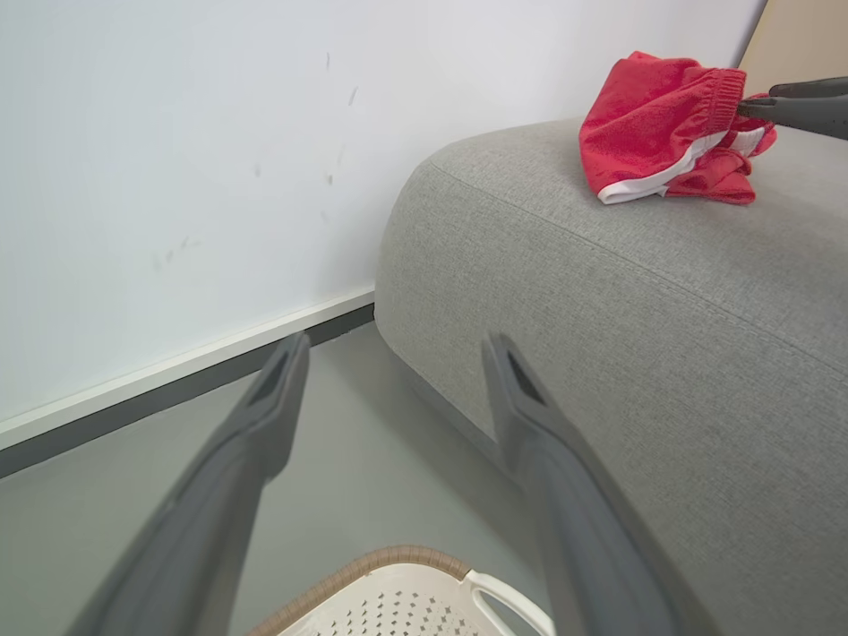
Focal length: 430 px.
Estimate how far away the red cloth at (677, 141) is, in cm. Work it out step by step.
True size ≈ 10.3 cm
Edges: (677, 195), (678, 59)
Size in the image = √((678 - 677)² + (195 - 59)²) = 136 px
Depth = focal length × true size / size in the image = 430 × 10.3 / 136 = 32.6 cm
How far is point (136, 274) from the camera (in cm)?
43.2
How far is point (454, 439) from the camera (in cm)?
54.8
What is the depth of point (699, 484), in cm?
28.5
